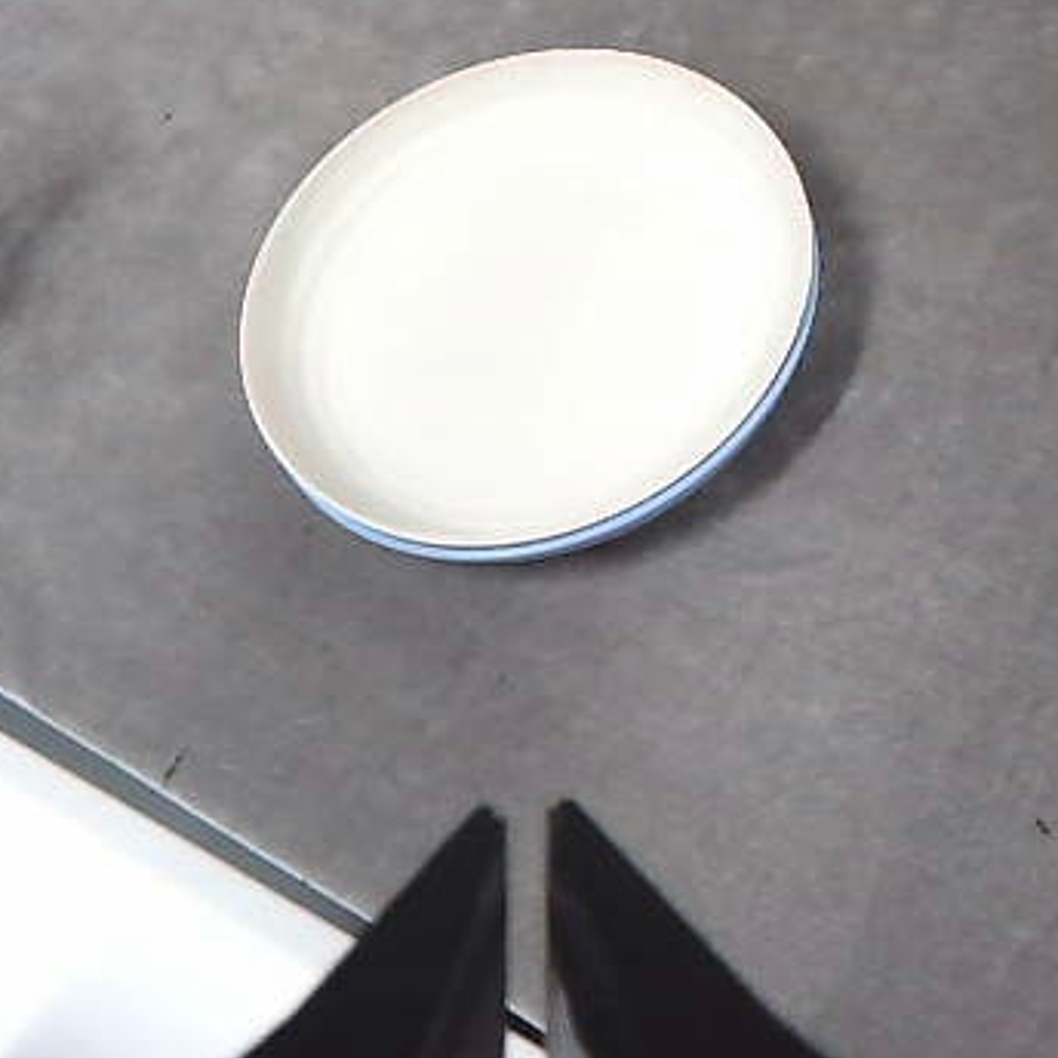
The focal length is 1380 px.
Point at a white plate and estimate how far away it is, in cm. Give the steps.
Position in the image: (536, 293)
Opposite edges: (274, 453), (792, 157)
Size in the image = √((792 - 274)² + (453 - 157)²) = 597 px
Actual size ≈ 20.2 cm
Depth = focal length · actual size / size in the image = 1380 · 20.2 / 597 = 46.7 cm
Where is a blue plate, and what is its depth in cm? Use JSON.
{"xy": [573, 533], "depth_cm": 42.9}
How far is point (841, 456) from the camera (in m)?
0.44
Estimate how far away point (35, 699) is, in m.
0.49
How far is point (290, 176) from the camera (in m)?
0.59
